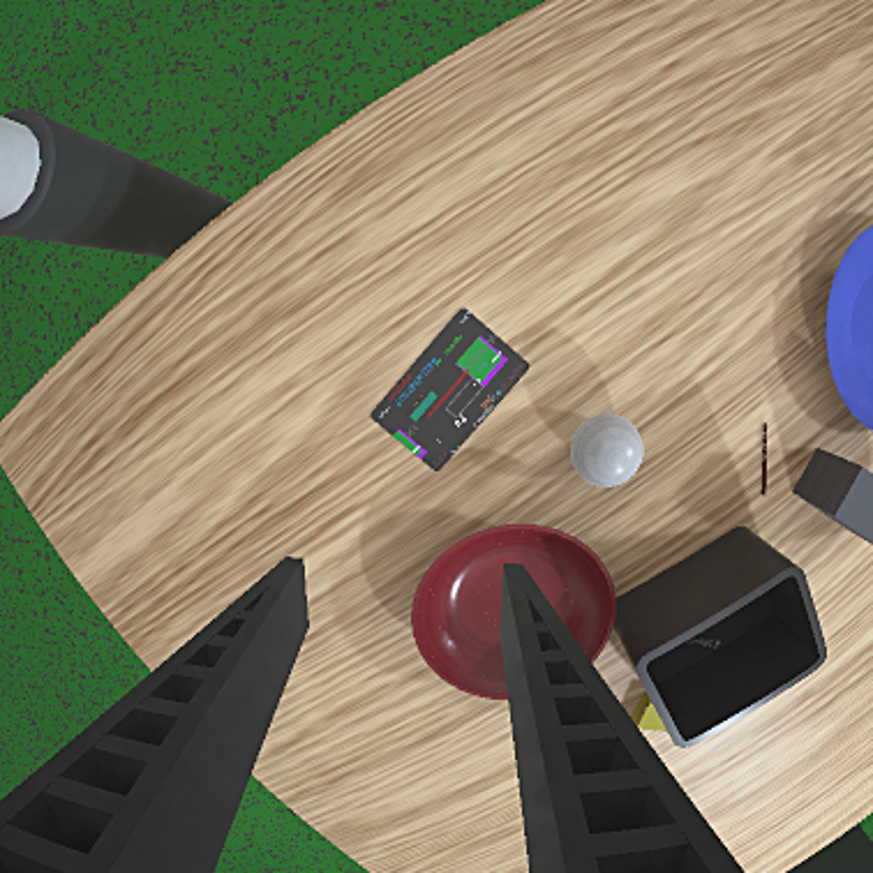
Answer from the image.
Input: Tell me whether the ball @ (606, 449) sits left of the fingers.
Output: no
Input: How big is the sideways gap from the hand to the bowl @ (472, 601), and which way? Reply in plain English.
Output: The horizontal offset in the image from the tool tip to the bowl @ (472, 601) is 2.2 cm to the right.
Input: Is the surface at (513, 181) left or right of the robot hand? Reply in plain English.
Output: In this image, the surface at (513, 181) sits on the gripper's right.
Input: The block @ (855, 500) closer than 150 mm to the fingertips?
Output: no
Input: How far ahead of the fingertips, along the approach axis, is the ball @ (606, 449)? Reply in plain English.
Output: The forward distance from the fingertips along the tool axis to the ball @ (606, 449) is 19.8 cm.
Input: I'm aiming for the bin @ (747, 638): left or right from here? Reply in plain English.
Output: With respect to the fingers, the bin @ (747, 638) is located on the right.
